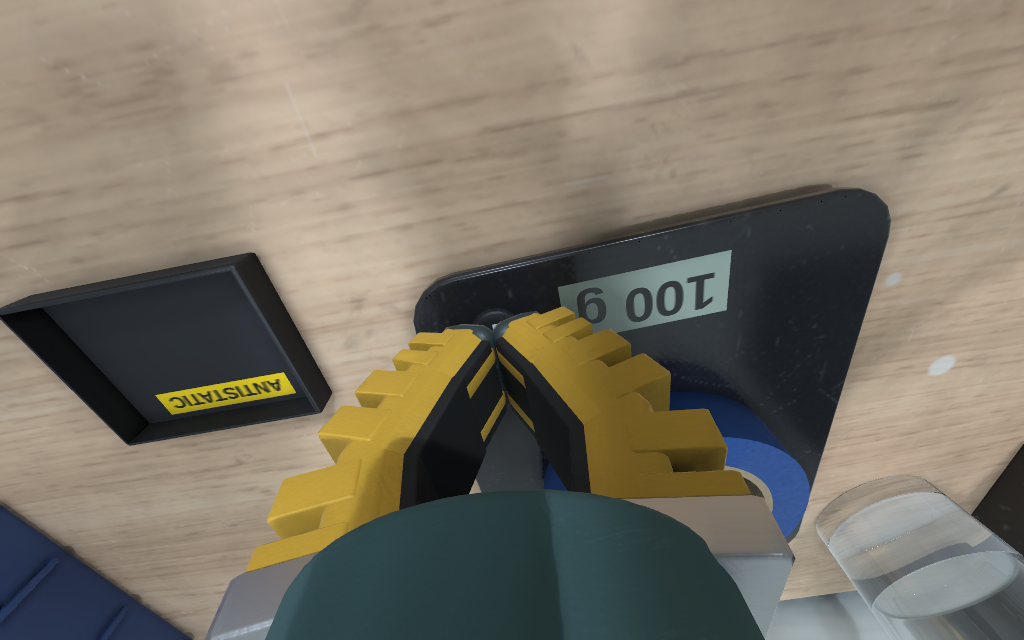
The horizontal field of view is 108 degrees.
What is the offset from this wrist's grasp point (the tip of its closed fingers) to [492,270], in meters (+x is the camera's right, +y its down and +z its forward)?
(-0.003, -0.035, 0.011)

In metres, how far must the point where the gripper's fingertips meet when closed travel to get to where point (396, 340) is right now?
0.064

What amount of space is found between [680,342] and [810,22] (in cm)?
10.6

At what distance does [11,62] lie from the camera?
10.8 centimetres

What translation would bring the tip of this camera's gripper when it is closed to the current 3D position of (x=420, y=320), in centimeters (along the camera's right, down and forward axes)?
(-3.0, -1.8, 1.9)

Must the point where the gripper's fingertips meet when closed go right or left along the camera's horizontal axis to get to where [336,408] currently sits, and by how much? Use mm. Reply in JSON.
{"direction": "left", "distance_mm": 80}

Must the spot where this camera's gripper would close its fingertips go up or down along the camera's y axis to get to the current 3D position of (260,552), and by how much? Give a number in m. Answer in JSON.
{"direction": "down", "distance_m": 0.020}

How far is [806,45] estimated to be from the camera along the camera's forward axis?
114 millimetres

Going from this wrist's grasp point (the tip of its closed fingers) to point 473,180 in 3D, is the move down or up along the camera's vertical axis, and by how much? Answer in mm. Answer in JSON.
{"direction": "up", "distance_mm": 66}

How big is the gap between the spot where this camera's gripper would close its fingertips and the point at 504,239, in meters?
0.054

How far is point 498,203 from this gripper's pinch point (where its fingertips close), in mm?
62

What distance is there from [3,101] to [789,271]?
0.841 feet

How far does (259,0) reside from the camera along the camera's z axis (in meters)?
0.103

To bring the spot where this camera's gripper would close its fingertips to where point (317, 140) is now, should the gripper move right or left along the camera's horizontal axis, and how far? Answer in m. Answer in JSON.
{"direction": "left", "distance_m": 0.060}

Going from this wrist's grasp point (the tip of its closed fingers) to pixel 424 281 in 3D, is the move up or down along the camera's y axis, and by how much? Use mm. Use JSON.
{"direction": "up", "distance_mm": 33}

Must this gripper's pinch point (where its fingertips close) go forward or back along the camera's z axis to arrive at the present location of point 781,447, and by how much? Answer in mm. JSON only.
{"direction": "forward", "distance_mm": 29}

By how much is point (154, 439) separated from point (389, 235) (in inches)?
5.57

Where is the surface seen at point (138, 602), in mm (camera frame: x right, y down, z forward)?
(-252, 191, 253)

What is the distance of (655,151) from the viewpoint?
0.128 meters

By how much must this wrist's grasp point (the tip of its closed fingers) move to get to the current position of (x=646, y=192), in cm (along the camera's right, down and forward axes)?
(5.2, -6.4, 1.7)
